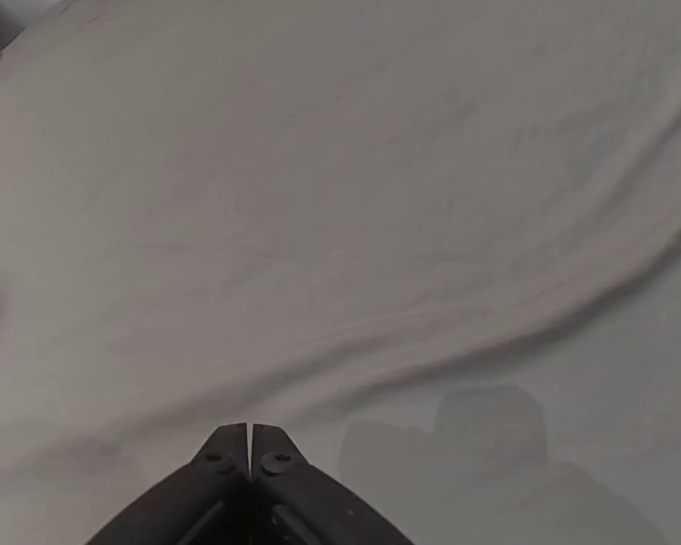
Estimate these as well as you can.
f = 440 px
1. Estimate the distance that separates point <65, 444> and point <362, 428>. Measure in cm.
Best guess: 19.2 cm.
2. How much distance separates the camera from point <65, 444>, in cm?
The camera is 23.5 cm from point <65, 444>.
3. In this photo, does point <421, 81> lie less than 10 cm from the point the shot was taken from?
no
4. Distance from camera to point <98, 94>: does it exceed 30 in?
no
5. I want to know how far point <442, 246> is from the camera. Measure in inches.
It's about 10.4 in away.
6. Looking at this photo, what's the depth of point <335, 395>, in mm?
The depth is 228 mm.
